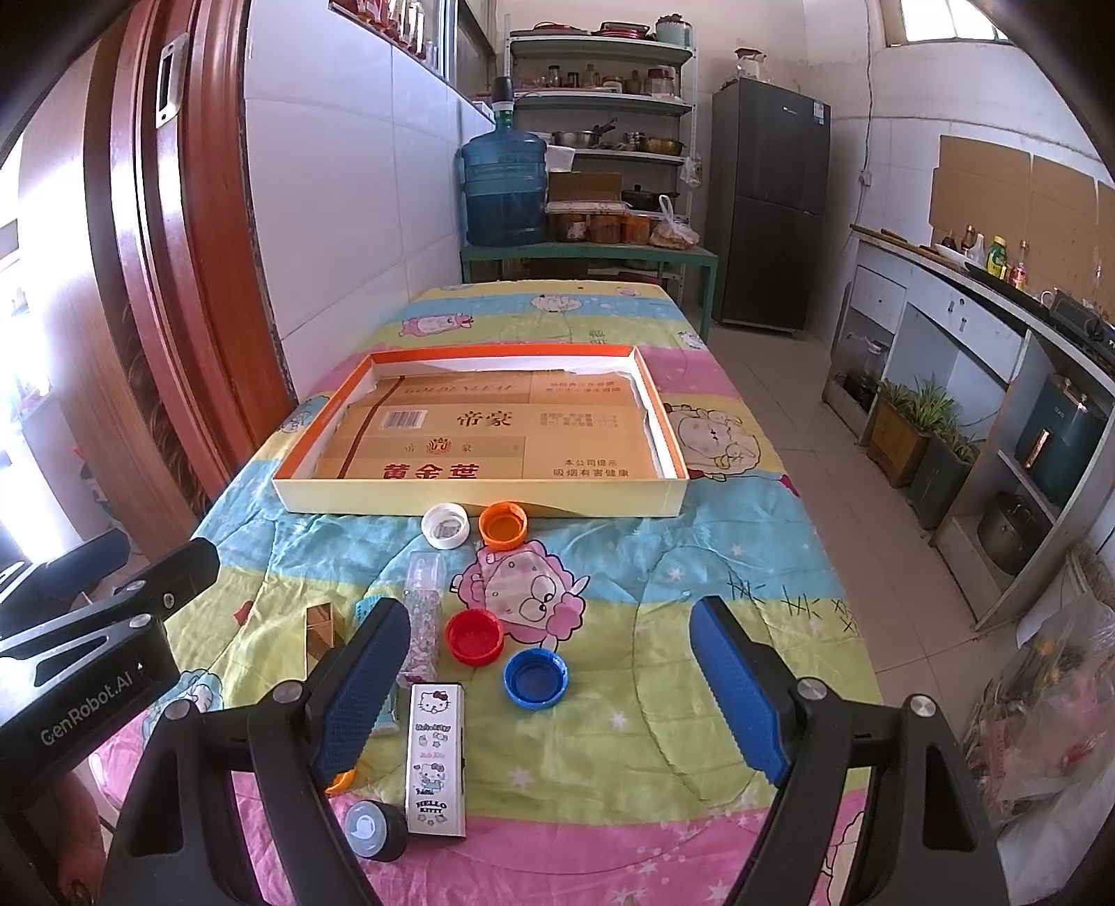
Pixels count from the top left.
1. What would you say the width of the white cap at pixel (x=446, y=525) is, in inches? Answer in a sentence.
A gripper closing on the white cap at pixel (x=446, y=525) needs an opening of about 1.3 in.
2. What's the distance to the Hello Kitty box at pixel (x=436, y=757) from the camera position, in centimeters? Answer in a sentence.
The range from the camera to the Hello Kitty box at pixel (x=436, y=757) is 16.0 cm.
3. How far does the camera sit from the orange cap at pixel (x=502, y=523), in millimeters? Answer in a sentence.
The orange cap at pixel (x=502, y=523) has a depth from the camera of 282 mm.
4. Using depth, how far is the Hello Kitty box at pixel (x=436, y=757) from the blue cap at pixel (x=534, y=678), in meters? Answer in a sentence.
The Hello Kitty box at pixel (x=436, y=757) and the blue cap at pixel (x=534, y=678) sit about 0.065 m from each other.
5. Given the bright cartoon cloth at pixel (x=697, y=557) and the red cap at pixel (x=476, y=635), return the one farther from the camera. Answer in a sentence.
Between the red cap at pixel (x=476, y=635) and the bright cartoon cloth at pixel (x=697, y=557), the one that lies farther from the camera is the bright cartoon cloth.
